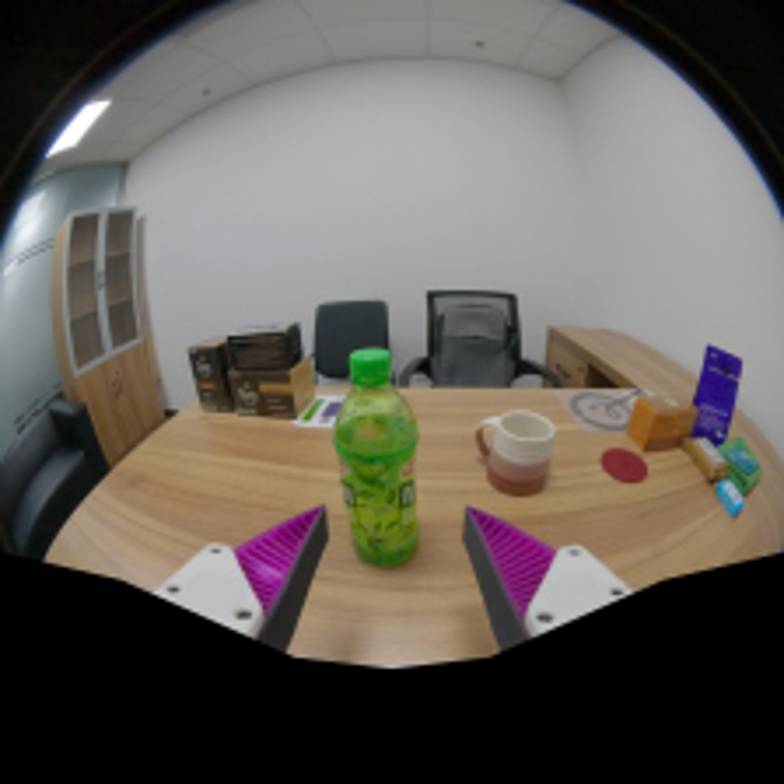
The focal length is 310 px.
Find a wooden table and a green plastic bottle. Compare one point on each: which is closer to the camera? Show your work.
Wooden table: pixel (211, 491), depth ~ 35.5 cm
Green plastic bottle: pixel (376, 463), depth ~ 21.1 cm
Compare the depths: 21.1 < 35.5
Closer: green plastic bottle
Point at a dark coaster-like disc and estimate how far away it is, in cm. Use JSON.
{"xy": [624, 467], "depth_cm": 34.5}
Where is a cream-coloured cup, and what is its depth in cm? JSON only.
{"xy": [519, 446], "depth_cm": 31.5}
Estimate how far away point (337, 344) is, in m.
1.482
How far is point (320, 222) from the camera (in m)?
1.478
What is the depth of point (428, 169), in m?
1.313
